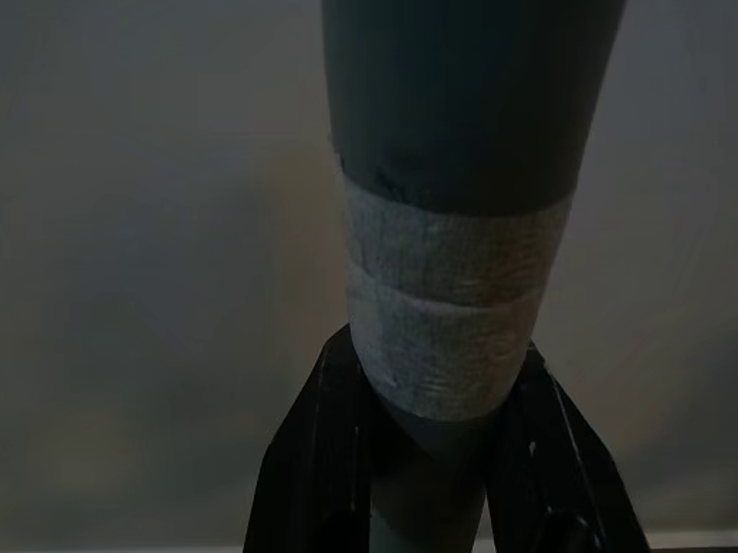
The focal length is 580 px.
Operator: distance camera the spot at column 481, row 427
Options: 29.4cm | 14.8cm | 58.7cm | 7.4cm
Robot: 7.4cm
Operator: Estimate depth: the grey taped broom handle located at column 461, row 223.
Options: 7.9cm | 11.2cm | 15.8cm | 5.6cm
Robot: 5.6cm
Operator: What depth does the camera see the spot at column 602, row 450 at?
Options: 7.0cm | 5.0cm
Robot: 7.0cm
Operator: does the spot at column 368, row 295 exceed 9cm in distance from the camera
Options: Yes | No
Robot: No
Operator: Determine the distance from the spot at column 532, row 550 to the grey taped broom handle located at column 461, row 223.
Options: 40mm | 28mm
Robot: 40mm
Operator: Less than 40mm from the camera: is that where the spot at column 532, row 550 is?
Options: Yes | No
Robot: No
